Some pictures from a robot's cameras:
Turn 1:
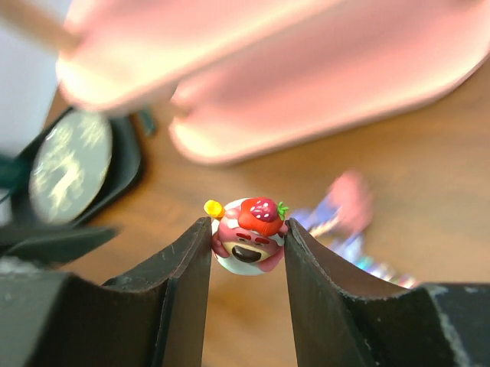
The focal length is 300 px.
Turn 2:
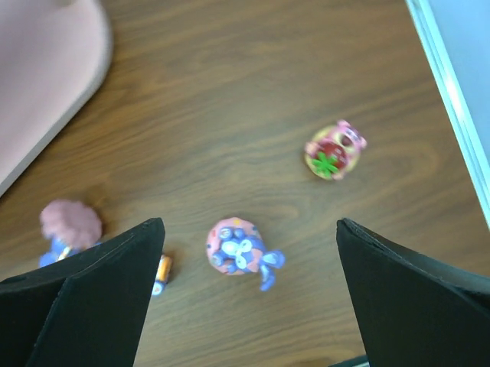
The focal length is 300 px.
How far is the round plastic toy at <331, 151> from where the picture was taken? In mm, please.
roughly 285 millimeters

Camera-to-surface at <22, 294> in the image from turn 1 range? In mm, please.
roughly 33 millimeters

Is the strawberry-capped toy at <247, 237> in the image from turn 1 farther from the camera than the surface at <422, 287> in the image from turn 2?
yes

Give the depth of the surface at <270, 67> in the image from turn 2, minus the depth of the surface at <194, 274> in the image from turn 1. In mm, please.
249 millimeters

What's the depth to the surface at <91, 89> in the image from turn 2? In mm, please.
roughly 329 millimeters

